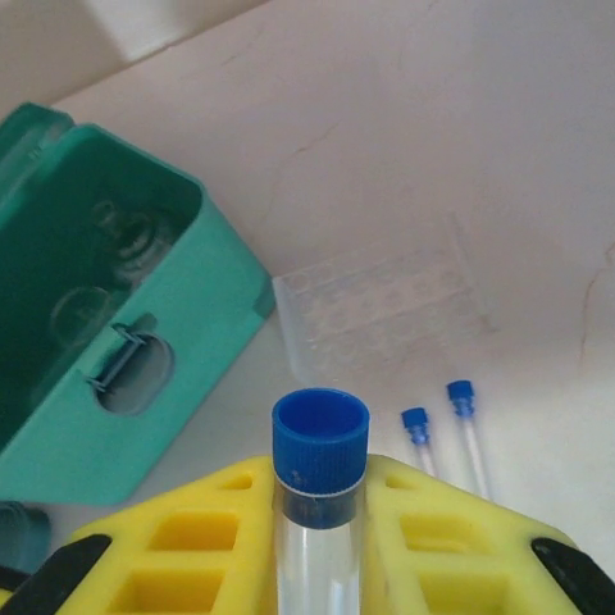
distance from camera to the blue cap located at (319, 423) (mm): 83
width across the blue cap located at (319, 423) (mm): 15
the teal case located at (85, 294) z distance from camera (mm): 380
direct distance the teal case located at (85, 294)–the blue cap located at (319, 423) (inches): 13.6
